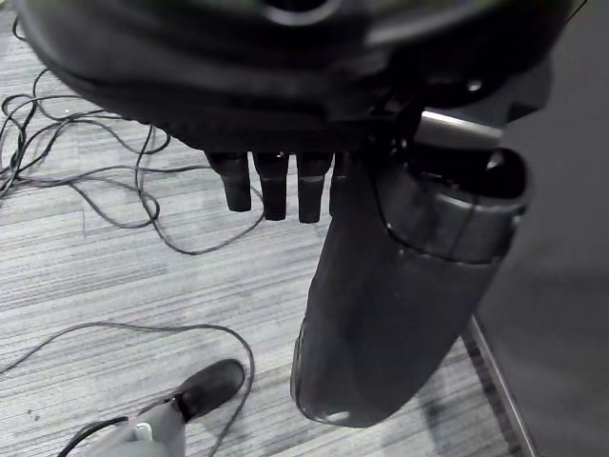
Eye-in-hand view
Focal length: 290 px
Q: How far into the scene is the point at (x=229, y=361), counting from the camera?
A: About 22.7 in.
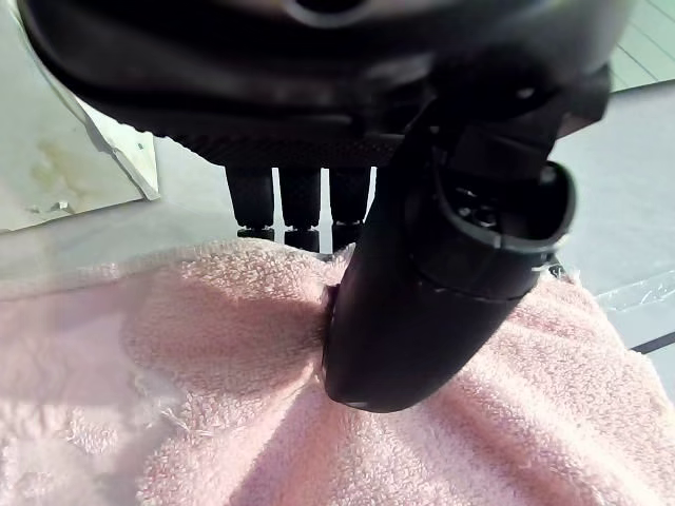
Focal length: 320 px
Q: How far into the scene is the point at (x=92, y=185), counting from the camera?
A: About 10.4 in.
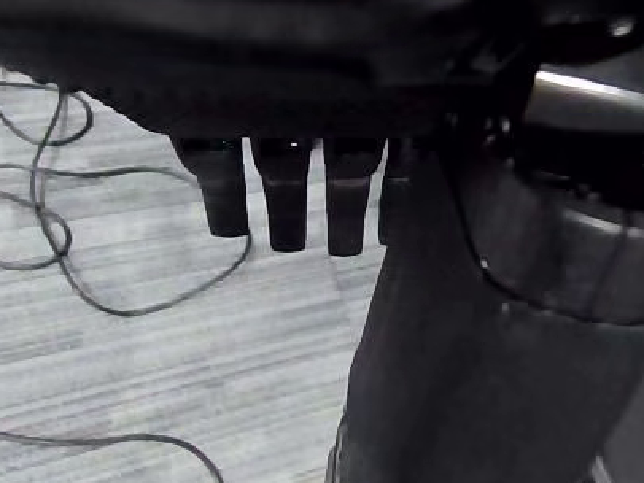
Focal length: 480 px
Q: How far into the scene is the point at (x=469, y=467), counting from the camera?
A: About 2.6 in.
